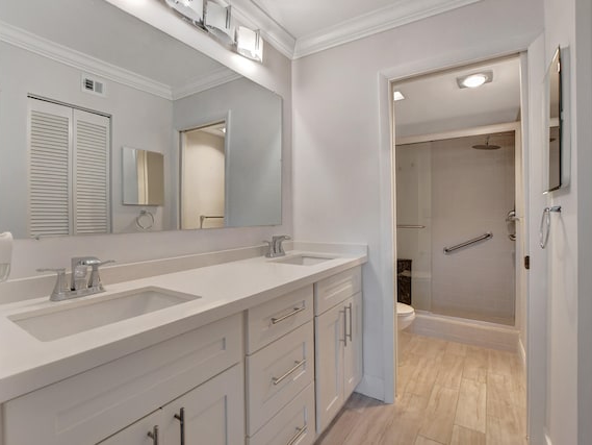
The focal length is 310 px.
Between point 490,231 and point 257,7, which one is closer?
point 257,7

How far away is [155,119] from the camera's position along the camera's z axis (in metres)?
1.38

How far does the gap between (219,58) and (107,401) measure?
64.7 inches

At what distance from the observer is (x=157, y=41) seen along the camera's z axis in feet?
4.58

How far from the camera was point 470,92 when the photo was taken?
2.55 meters

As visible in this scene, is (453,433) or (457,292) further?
(457,292)

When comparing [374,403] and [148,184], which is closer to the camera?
[148,184]

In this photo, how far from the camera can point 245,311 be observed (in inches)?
40.5

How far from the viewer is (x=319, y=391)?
144 cm

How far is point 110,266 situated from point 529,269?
1928 millimetres

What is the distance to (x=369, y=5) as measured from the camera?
181cm

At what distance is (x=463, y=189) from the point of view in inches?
129

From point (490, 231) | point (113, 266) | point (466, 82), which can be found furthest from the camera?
point (490, 231)

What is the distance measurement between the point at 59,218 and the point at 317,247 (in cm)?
145

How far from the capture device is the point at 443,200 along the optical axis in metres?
3.36

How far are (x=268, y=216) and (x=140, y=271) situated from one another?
91 cm

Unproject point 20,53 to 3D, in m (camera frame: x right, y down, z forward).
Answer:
(-0.89, -0.54, 0.99)

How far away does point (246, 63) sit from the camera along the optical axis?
1865 mm

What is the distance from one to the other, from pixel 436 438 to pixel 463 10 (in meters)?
2.23

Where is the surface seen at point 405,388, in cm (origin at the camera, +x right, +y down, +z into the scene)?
(71, 108, 202)

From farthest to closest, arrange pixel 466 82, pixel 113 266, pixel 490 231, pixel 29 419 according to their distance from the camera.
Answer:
pixel 490 231, pixel 466 82, pixel 113 266, pixel 29 419

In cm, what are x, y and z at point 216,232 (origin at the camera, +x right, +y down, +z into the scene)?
(-44, 6, 171)

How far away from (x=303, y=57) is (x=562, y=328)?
2.10 meters
